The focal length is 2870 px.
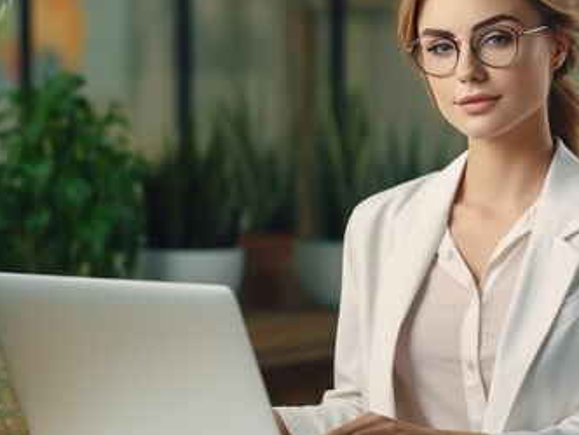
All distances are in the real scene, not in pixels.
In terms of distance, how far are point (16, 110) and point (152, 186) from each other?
77 cm

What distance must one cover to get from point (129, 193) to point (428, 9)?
13.1 feet

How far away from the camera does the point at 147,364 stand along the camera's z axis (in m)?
3.21

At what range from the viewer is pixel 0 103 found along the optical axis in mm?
9709

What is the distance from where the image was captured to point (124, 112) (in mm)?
10657

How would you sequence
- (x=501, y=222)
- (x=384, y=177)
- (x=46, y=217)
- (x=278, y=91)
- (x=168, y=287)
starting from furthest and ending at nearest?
1. (x=278, y=91)
2. (x=384, y=177)
3. (x=46, y=217)
4. (x=501, y=222)
5. (x=168, y=287)

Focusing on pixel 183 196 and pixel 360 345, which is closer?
pixel 360 345

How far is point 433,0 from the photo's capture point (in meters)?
3.68

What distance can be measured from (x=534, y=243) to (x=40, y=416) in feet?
2.12

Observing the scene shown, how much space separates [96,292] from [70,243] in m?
4.23

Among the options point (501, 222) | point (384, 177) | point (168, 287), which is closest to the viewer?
point (168, 287)

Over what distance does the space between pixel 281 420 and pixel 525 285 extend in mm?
349

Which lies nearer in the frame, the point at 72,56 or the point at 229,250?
the point at 229,250

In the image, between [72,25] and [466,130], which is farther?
[72,25]

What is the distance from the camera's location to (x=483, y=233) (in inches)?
147

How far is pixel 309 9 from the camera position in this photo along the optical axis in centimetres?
1174

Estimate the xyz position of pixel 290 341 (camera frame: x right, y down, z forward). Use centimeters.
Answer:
(0, 31, 715)

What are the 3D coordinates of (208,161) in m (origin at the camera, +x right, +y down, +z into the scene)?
(-0.23, -0.16, 8.13)

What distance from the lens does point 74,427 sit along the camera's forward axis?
3.40 m

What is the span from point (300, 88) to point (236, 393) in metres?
8.71

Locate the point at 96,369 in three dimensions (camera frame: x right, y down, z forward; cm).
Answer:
(-22, 17, 330)

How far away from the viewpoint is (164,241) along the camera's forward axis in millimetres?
8028

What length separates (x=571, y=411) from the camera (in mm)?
3480
